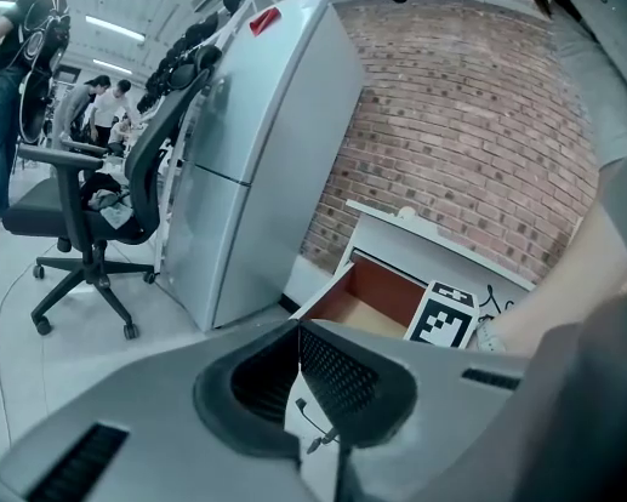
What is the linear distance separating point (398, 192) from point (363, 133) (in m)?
0.381

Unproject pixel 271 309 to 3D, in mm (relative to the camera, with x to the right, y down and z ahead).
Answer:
(-252, 361, 1075)

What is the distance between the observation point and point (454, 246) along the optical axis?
264 mm

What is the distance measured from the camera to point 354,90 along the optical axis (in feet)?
2.410

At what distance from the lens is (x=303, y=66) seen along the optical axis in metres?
0.440

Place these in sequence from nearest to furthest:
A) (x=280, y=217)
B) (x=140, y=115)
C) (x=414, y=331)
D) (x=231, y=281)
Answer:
(x=414, y=331), (x=231, y=281), (x=280, y=217), (x=140, y=115)

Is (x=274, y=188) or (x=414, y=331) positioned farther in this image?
(x=274, y=188)

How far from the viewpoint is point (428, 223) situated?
70.3cm

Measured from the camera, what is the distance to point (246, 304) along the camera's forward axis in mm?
854

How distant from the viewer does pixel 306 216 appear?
0.927 m

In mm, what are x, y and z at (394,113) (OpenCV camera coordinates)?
(447, -711, 778)

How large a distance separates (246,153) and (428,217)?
80.3 cm

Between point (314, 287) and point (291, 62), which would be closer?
point (291, 62)

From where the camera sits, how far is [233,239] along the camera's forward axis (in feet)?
1.949

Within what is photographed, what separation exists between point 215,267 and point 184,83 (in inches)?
30.38

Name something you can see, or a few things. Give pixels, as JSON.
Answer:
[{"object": "red brick wall", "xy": [474, 130]}]

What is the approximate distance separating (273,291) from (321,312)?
2.205ft

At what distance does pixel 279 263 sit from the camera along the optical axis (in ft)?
3.068
